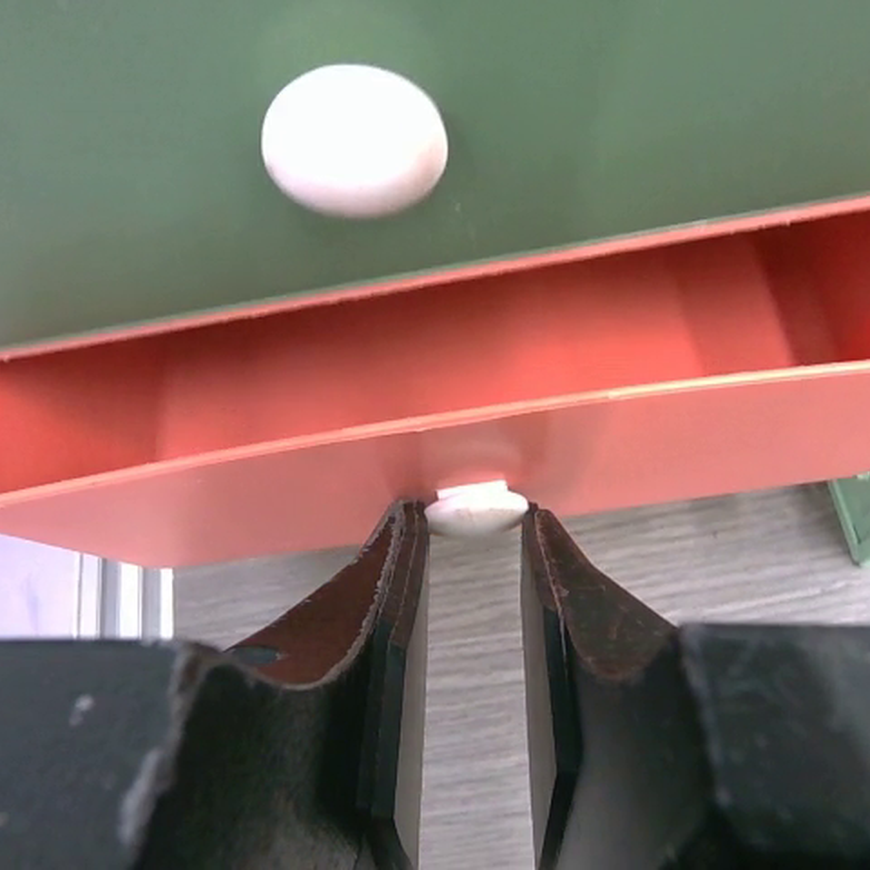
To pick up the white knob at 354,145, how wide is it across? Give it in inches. 0.8 in
